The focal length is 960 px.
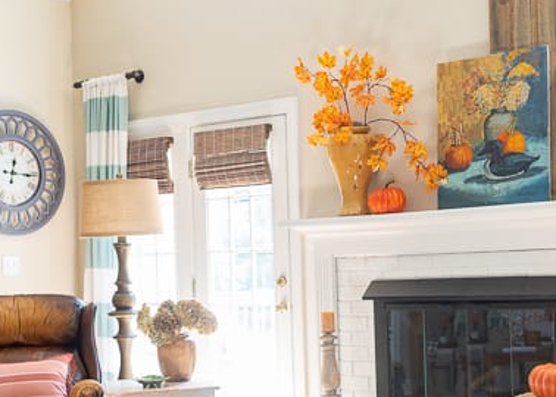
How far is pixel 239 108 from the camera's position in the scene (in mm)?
5529

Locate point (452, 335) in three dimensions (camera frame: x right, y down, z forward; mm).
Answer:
(833, 657, 4514)

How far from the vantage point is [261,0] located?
5.50 m

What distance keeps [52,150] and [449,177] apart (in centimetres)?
283

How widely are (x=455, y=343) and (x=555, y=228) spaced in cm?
74

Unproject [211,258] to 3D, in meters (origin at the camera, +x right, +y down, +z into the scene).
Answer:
(-0.39, 0.35, 5.69)

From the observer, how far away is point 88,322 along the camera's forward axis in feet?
15.9

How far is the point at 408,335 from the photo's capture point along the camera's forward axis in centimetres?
467

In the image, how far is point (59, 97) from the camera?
6372 millimetres

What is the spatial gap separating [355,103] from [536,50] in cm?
102

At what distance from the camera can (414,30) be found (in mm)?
4877

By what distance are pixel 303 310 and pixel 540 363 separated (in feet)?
4.69

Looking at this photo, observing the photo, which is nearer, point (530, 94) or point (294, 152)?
point (530, 94)

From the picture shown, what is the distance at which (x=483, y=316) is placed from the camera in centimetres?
442

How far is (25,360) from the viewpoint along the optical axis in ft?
15.5

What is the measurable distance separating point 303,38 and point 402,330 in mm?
1696

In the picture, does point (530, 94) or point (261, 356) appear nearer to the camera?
point (530, 94)

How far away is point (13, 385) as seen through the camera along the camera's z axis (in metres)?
4.49

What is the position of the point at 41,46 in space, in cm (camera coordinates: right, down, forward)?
(-148, -95, 630)

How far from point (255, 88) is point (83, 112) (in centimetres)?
141

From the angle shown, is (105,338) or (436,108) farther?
(105,338)
